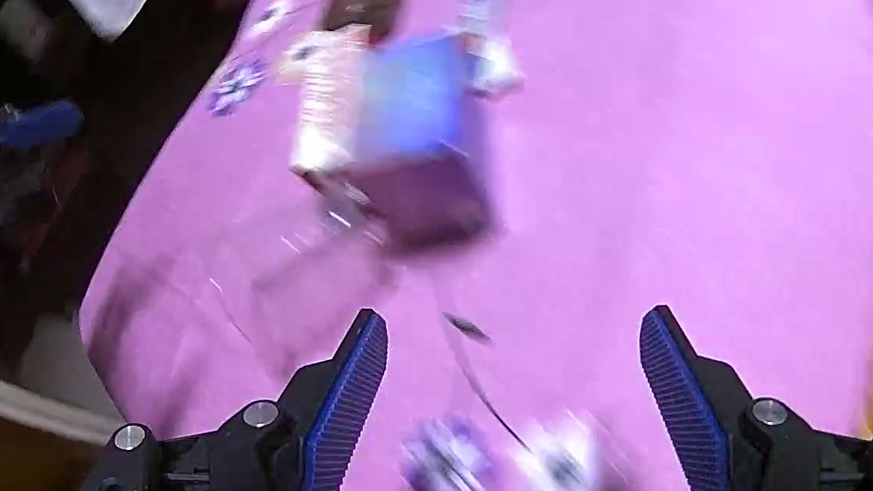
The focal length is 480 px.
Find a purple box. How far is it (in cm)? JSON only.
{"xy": [419, 146], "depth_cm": 21.5}
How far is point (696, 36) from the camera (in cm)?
30.0
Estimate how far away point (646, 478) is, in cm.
19.2
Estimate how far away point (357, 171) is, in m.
0.222
